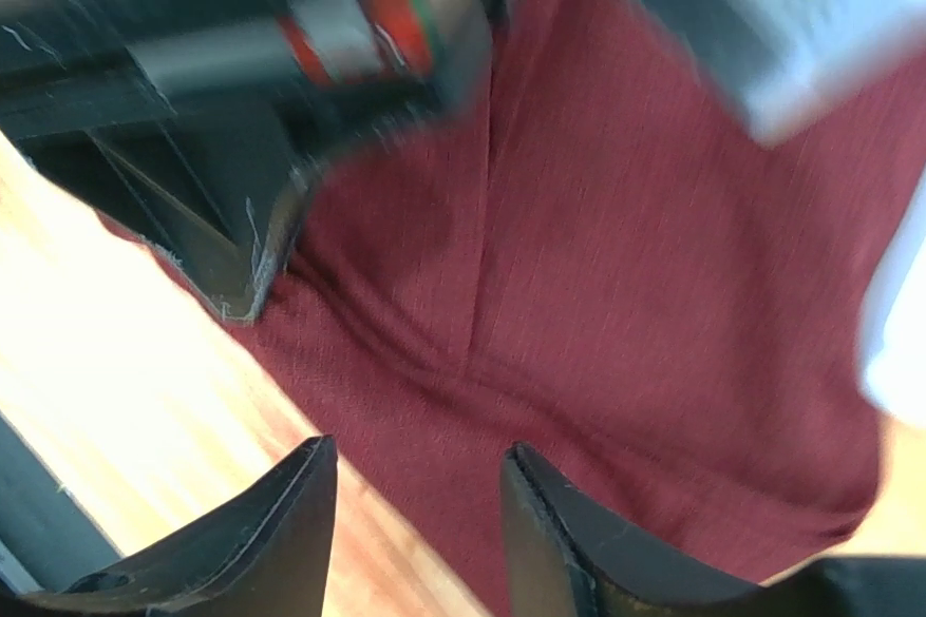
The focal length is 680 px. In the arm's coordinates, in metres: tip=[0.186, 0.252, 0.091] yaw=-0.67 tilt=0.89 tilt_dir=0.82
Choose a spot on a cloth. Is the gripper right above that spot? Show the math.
Cloth: pixel (573, 283)
Spot straight below the gripper: (398, 431)
Gap right in the image ≈ 0.059 m
Gap up in the image ≈ 0.048 m
Image right, in the arm's axes = (cos(yaw), sin(yaw)) = (cos(-0.67), sin(-0.67)) = (0.784, -0.621)
Image up, in the arm's axes = (-sin(yaw), cos(yaw)) = (0.621, 0.784)
Move = gap right · image right + gap up · image up = 0.059 · (0.784, -0.621) + 0.048 · (0.621, 0.784) = (0.076, 0.001) m
New position = tip + move = (0.186, 0.252) + (0.076, 0.001) = (0.262, 0.253) m
Length of the move = √(0.076² + 0.001²) = 0.076 m
Lined up (within 0.02 m)? 0.076 ≥ 0.02, so no
